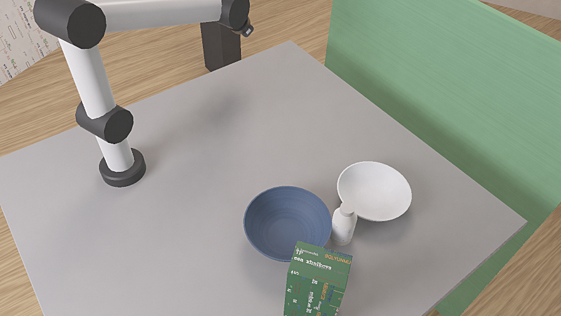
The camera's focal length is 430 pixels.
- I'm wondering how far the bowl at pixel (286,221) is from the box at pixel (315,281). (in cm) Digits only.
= 28.9
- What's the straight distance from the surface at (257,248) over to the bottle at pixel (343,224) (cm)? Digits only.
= 18.3
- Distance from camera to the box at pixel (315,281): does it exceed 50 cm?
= yes
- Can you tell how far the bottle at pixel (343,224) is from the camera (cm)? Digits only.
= 87.7
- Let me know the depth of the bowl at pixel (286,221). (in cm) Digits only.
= 96.7
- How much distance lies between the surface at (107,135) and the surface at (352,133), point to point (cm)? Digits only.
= 62.2
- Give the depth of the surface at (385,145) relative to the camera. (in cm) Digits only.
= 114.1
